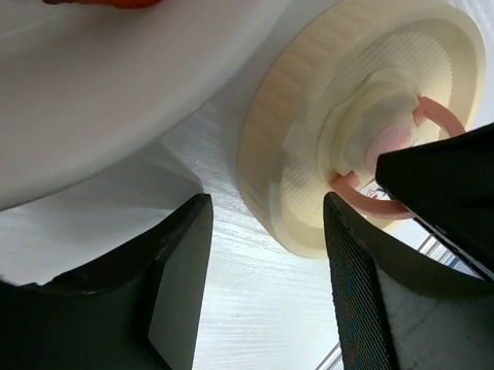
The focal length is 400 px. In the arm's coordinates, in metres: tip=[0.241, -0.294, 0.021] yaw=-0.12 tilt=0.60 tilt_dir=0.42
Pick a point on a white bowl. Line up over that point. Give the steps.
White bowl: pixel (43, 93)
Spot straight below the gripper: (263, 202)
Error right in the image ≈ -0.058 m
Error up in the image ≈ 0.066 m
Image right, in the arm's axes = (cos(yaw), sin(yaw)) = (cos(-0.12), sin(-0.12)) = (0.993, -0.120)
Image up, in the arm's axes = (-sin(yaw), cos(yaw)) = (0.120, 0.993)
Move = error right · image right + error up · image up = -0.058 · (0.993, -0.120) + 0.066 · (0.120, 0.993) = (-0.050, 0.072) m
Goal = tip + move = (0.241, -0.294) + (-0.050, 0.072) = (0.191, -0.222) m
Length of the move = √((-0.050)² + 0.072²) = 0.088 m
Lined up already (within 0.02 m)? 0.088 ≥ 0.02, so no
